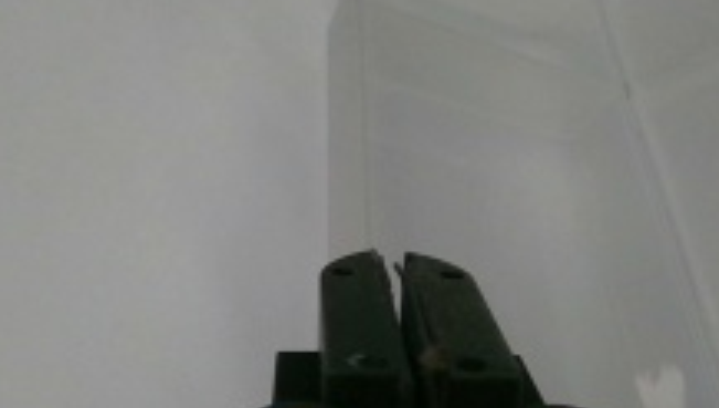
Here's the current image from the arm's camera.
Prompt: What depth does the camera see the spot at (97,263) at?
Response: approximately 16.7 cm

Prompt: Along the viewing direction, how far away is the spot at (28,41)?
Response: approximately 20.9 cm

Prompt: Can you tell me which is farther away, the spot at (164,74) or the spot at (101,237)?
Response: the spot at (164,74)

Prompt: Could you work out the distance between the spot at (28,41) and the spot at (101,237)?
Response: approximately 7.6 cm

